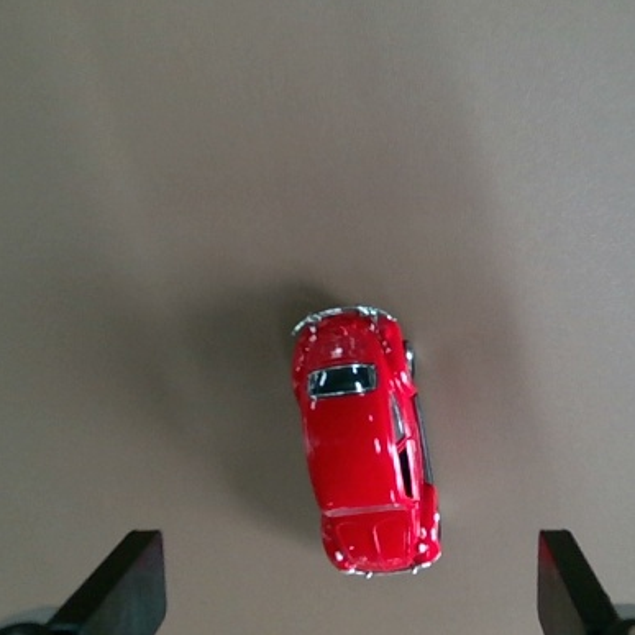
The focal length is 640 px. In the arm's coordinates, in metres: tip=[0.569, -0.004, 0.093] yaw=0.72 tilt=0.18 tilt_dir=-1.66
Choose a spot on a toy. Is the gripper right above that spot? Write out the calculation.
Toy: at (363, 442)
Spot straight below the gripper: (387, 435)
Gap right in the picture ≈ -0.009 m
Gap up in the picture ≈ -0.003 m
Picture right, in the arm's axes = (cos(yaw), sin(yaw)) = (cos(0.72), sin(0.72)) = (0.752, 0.659)
Picture up, in the arm's axes = (-sin(yaw), cos(yaw)) = (-0.659, 0.752)
Move = gap right × picture right + gap up × picture up = -0.009 × (0.752, 0.659) + (-0.003) × (-0.659, 0.752) = (-0.005, -0.008) m
New position = tip + move = (0.569, -0.004) + (-0.005, -0.008) = (0.564, -0.012) m
Length of the move = √((-0.005)² + (-0.008)²) = 0.009 m
Lined up (within 0.02 m)? 0.009 < 0.02, so yes
